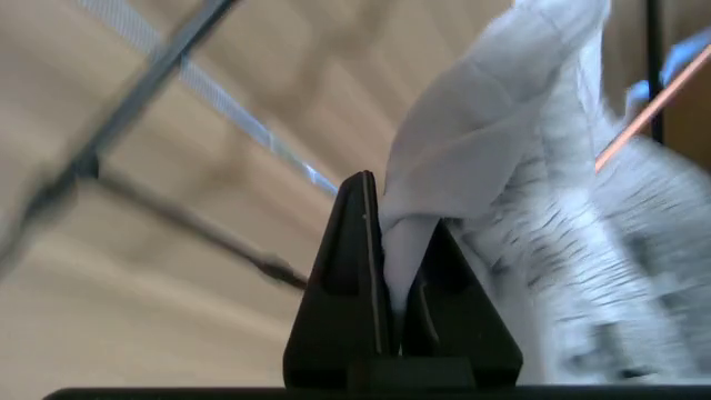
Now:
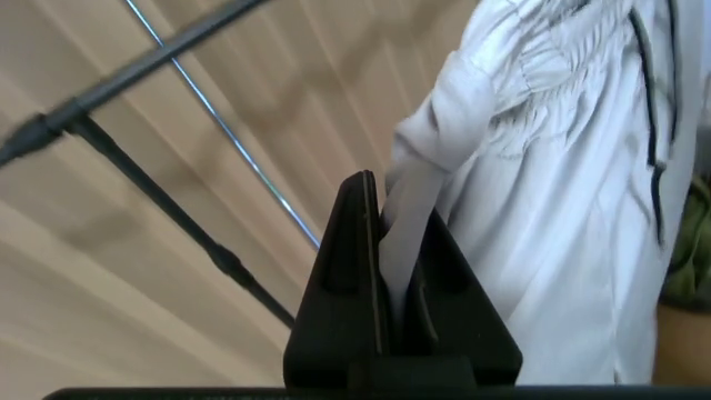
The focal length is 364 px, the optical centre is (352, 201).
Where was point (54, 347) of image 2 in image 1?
[143, 350]
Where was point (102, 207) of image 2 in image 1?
[147, 226]
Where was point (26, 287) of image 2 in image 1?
[103, 307]
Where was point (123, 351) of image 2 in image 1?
[203, 344]
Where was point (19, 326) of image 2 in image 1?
[108, 338]
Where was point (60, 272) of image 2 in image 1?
[128, 290]
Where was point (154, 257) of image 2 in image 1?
[209, 261]
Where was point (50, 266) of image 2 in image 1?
[117, 286]
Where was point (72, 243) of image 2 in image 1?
[130, 264]
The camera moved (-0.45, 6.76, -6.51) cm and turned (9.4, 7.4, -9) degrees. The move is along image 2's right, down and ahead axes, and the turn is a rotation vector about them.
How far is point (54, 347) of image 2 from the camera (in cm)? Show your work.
In image 1: (143, 350)
Lens distortion: small
Corrected for the turn = (143, 350) rotated by (-9.4, -7.4, 9) degrees = (22, 398)
Disparity in y = 398 - 347 = 51 px
Pixels from centre = 398 - 201 = 197 px
Depth = (focal length * move down - pixels from centre * move ahead) / disparity = (364 * 6.76 - 197 * (-6.51)) / 51 = (2460.64 - (-1282.47)) / 51 = 3743.11 / 51 = 73.4 cm
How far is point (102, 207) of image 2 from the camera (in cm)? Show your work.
In image 1: (147, 226)
Lens distortion: small
Corrected for the turn = (147, 226) rotated by (-9.4, -7.4, 9) degrees = (69, 252)
Disparity in y = 252 - 207 = 45 px
Pixels from centre = 252 - 201 = 51 px
Depth = (focal length * move down - pixels from centre * move ahead) / disparity = (364 * 6.76 - 51 * (-6.51)) / 45 = (2460.64 - (-332.01)) / 45 = 2792.65 / 45 = 62.1 cm
